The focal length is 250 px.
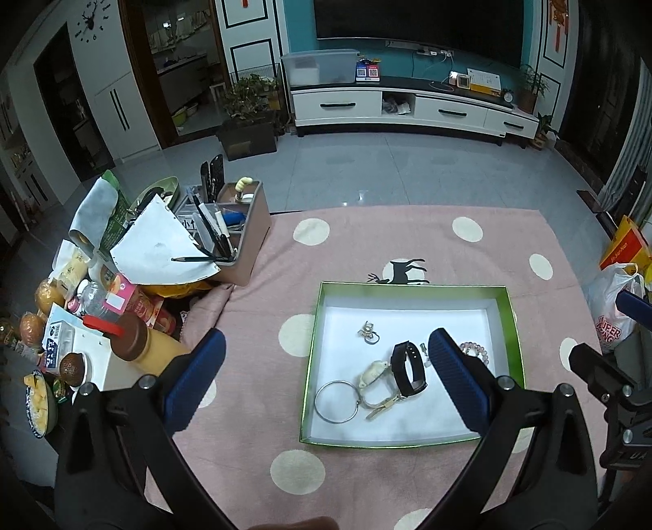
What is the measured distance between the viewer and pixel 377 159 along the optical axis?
142.0cm

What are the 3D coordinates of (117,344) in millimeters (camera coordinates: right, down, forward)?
(-251, 104, 211)

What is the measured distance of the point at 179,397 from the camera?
0.066 meters

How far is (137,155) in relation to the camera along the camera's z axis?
1936 millimetres

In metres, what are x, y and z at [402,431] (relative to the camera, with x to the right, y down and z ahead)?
(0.100, 0.225, 0.258)

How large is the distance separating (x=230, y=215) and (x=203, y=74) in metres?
3.523

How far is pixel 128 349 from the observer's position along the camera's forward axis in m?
0.208

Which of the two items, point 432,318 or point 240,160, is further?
point 240,160

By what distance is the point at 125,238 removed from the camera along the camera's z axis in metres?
0.351

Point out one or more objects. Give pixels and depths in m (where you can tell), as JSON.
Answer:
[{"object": "brown pen holder", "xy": [241, 228], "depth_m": 0.418}, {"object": "silver bangle", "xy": [337, 402]}]

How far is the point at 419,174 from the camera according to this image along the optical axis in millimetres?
1311

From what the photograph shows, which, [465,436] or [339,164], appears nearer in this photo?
[465,436]

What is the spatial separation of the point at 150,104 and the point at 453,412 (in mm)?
2751

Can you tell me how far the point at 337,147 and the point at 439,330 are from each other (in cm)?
161.8

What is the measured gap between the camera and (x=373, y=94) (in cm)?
137.2

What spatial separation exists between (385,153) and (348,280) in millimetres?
1306

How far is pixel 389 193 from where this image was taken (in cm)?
121.7

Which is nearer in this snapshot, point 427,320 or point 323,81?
point 427,320
